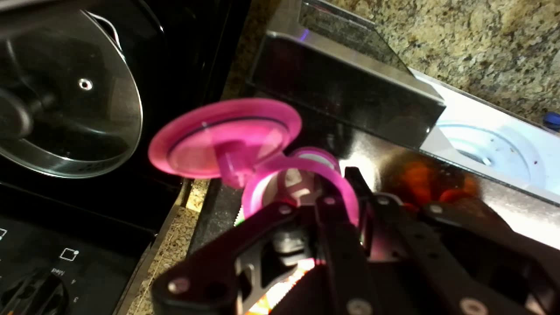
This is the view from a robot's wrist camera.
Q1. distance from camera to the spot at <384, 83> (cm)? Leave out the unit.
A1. 15.8

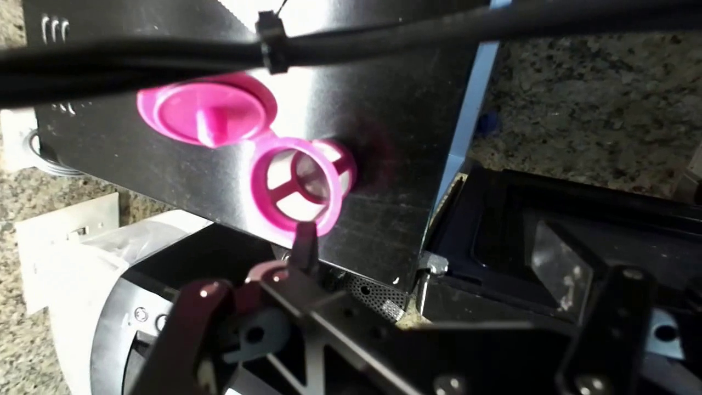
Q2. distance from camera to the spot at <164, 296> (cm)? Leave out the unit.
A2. 31.6

